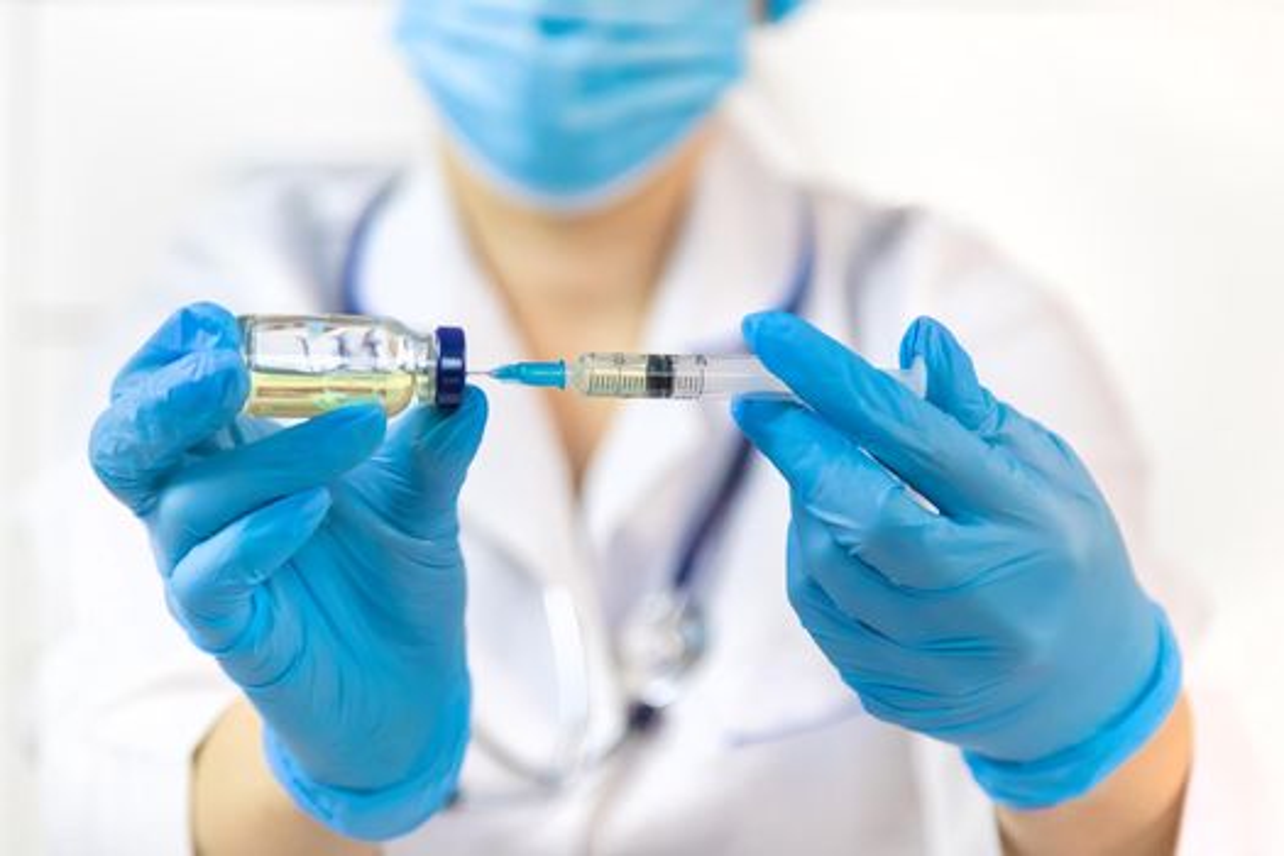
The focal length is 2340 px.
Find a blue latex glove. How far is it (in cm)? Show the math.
Location: (306, 571)
Endpoints: (169, 321), (439, 805)
Size in the image = √((439 − 169)² + (805 − 321)²) = 554 px
Actual size ≈ 16.5 cm
Distance = focal length × actual size ÷ size in the image = 2340 × 16.5 ÷ 554 = 69.7 cm
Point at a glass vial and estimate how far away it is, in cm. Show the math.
Location: (348, 365)
Endpoints: (245, 363), (465, 368)
Size in the image = √((465 − 245)² + (368 − 363)²) = 220 px
Actual size ≈ 6.3 cm
Distance = focal length × actual size ÷ size in the image = 2340 × 6.3 ÷ 220 = 67.0 cm
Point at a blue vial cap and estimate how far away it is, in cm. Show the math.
Location: (451, 368)
Endpoints: (451, 409), (453, 328)
Size in the image = √((453 − 451)² + (409 − 328)²) = 81 px
Actual size ≈ 2.3 cm
Distance = focal length × actual size ÷ size in the image = 2340 × 2.3 ÷ 81 = 66.4 cm
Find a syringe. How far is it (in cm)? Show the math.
Location: (666, 375)
Endpoints: (485, 375), (925, 380)
Size in the image = √((925 − 485)² + (380 − 375)²) = 440 px
Actual size ≈ 12.8 cm
Distance = focal length × actual size ÷ size in the image = 2340 × 12.8 ÷ 440 = 68.1 cm
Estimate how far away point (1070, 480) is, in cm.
69.3
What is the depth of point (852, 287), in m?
0.925
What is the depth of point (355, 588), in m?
0.724
